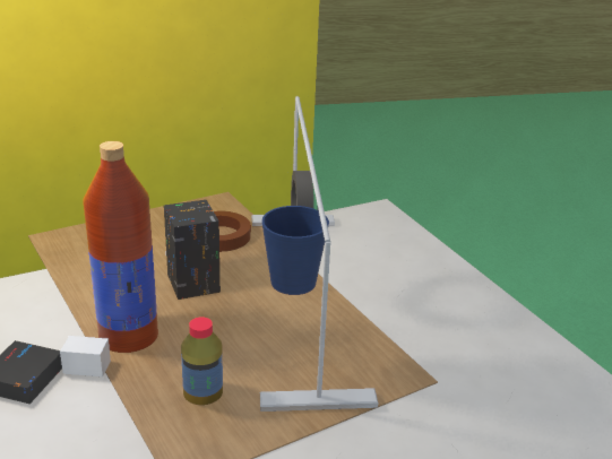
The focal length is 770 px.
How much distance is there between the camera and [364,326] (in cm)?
121.6

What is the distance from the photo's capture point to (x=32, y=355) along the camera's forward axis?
3.562 ft

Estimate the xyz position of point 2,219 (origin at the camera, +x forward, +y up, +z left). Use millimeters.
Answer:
(1636, 20, 639)

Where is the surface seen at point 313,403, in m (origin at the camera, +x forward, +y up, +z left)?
(1.039, -0.235, -0.011)

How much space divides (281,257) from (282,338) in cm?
22.5

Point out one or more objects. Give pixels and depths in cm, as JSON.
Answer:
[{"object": "bottle", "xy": [121, 253], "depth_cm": 105.6}, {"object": "box", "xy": [20, 372], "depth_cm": 105.3}, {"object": "cup", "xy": [293, 252], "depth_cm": 98.8}]

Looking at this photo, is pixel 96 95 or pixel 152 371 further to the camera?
pixel 96 95

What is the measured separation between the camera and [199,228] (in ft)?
3.977

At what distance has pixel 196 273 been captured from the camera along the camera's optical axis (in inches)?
49.15

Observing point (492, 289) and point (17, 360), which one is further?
point (492, 289)

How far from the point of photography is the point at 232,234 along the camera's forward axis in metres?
1.408

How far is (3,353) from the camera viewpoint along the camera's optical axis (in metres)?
1.088

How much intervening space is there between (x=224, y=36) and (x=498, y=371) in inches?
37.46

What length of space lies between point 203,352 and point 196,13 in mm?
877

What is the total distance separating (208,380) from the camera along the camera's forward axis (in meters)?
1.027

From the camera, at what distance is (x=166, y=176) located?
1.767m

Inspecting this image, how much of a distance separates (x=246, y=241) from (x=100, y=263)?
395 millimetres

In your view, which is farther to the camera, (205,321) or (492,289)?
(492,289)
